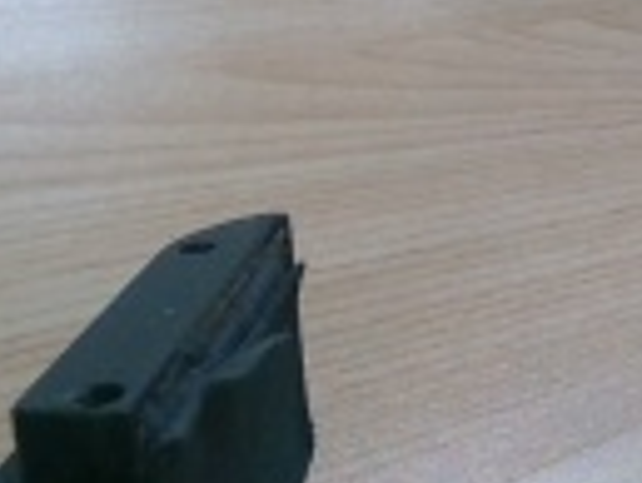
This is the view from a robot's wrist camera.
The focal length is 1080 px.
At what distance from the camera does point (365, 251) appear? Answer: It's roughly 0.198 m from the lens.
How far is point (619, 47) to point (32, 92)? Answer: Roughly 0.132 m in a straight line.
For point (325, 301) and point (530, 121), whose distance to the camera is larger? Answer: Point (530, 121) is further away.
